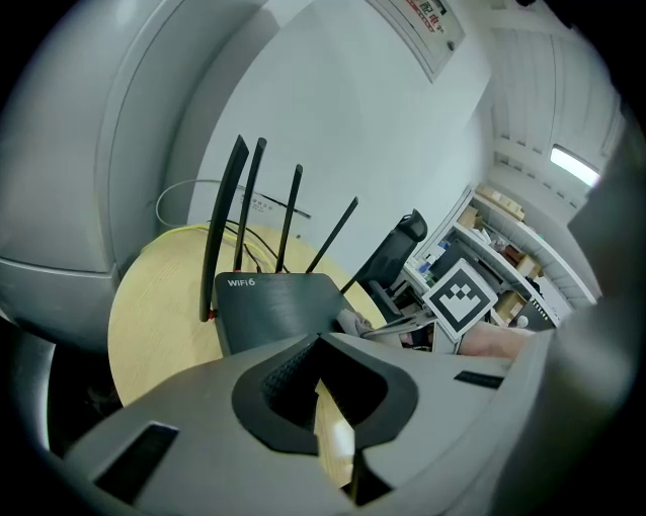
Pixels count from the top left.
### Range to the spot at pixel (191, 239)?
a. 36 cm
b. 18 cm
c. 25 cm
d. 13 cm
c.

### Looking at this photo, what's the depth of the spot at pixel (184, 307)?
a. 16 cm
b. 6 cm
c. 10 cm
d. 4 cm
a.

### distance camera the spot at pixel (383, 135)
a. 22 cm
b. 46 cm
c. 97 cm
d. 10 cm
b.

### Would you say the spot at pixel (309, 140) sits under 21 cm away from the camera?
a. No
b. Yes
a.

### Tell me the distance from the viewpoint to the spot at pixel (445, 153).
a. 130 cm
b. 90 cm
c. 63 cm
c.

